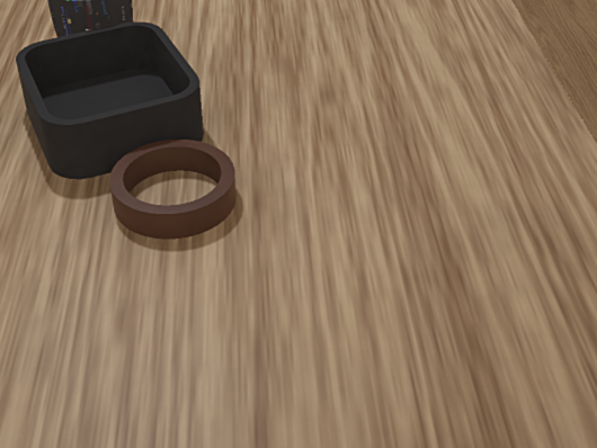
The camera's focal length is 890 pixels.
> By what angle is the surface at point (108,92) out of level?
Approx. 0°
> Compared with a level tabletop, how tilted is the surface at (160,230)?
Approx. 90°
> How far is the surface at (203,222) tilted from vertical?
Approx. 0°
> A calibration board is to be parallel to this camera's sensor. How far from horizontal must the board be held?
Approx. 50°
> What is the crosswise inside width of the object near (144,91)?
Approx. 4.7 in
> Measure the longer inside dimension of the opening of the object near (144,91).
Approx. 5.4 in
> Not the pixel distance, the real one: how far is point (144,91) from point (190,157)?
Approx. 5.0 in
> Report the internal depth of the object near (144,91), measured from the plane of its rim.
Approx. 1.8 in
